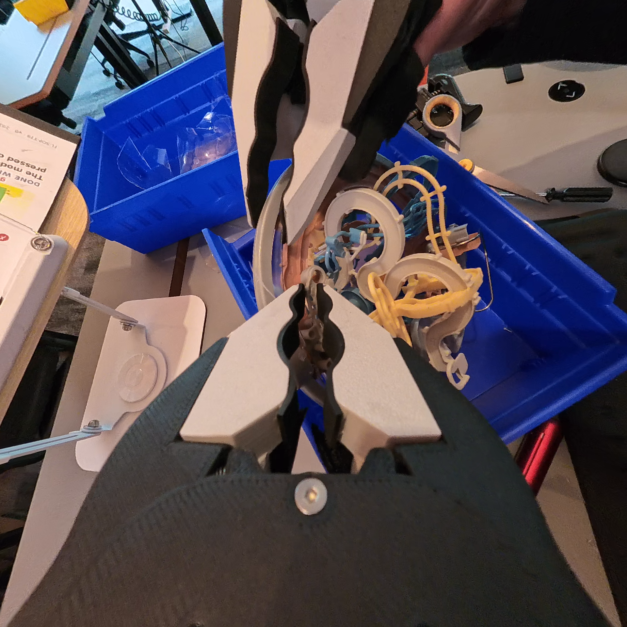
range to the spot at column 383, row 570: 4.1 cm.
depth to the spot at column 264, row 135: 13.9 cm.
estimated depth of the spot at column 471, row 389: 24.6 cm.
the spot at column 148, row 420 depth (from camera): 6.7 cm.
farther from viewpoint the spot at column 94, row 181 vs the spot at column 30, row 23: The spot at column 30, row 23.
